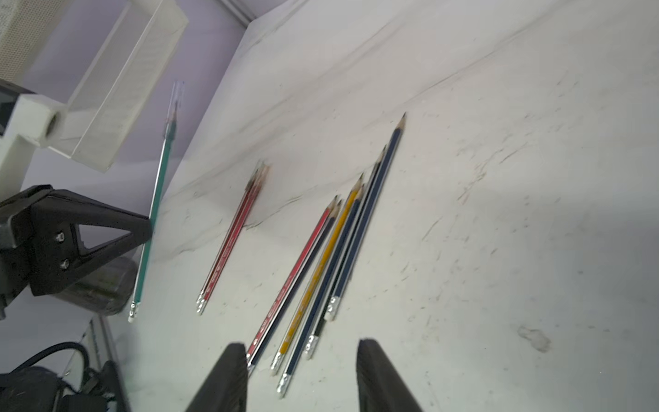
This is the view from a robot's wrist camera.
Q1. camera to point column 656, row 382 longer than camera to point column 306, row 259? (yes/no)
A1. no

Q2. From where this photo was taken, how far away is point column 501, row 60? Tell me briefly.
A2. Around 25.5 centimetres.

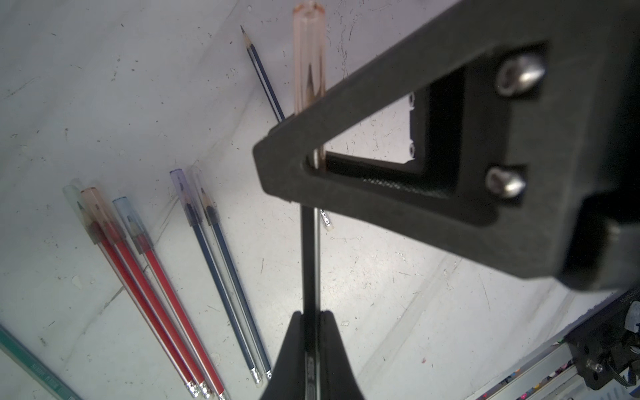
Q3. From where this photo was taken, how far away is point column 51, row 13? Tell me briefly.
A3. Around 17.7 centimetres.

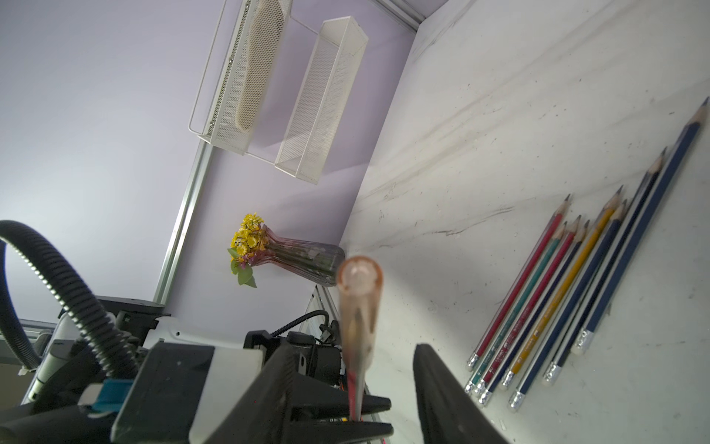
Q4. From where this photo was taken, how far away is point column 71, row 378? Tell me briefly.
A4. Around 18.4 centimetres.

